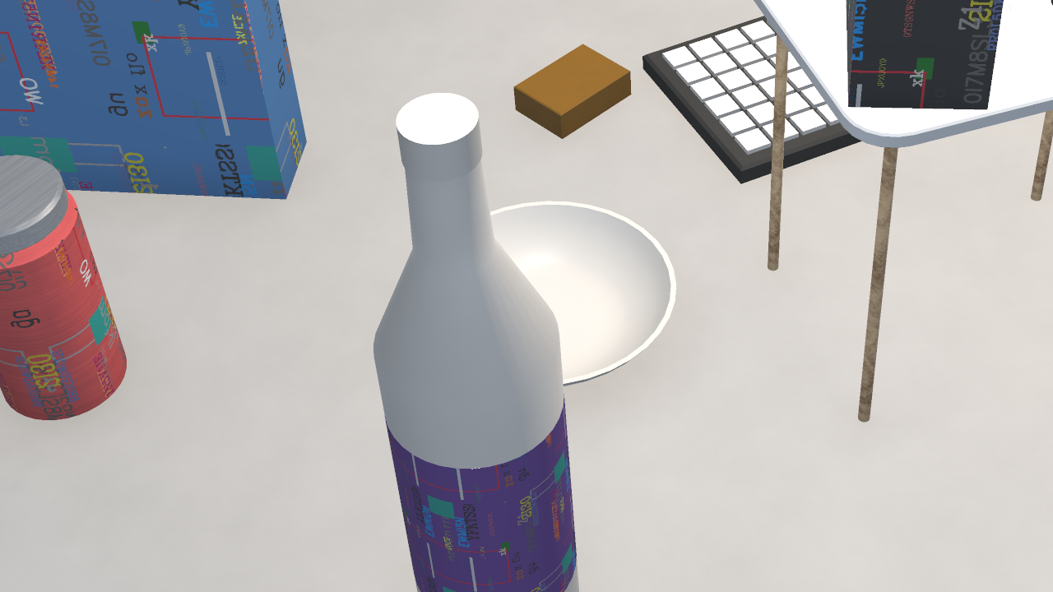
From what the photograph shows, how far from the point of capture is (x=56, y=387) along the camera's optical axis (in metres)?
0.927

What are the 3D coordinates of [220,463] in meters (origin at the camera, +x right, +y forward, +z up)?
(-0.161, 0.922, -0.088)

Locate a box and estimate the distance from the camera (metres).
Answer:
(572, 90), 1.096 metres

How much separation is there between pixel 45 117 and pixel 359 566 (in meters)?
0.365

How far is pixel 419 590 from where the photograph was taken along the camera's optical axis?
0.809 metres

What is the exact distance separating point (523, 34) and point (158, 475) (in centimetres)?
41.9

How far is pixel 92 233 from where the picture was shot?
1.060 metres

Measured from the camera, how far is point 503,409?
2.270ft

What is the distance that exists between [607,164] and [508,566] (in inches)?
14.77

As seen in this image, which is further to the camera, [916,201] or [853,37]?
[916,201]

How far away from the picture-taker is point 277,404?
950 millimetres

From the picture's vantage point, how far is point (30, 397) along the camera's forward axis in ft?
3.059

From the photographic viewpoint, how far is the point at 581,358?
3.126 feet

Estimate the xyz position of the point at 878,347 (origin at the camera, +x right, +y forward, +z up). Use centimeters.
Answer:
(19.0, 95.0, -2.8)

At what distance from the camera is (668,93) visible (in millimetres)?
1110

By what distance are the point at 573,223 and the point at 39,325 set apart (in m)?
0.302

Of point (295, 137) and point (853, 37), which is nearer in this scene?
point (853, 37)

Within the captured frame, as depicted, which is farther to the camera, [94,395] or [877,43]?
[94,395]
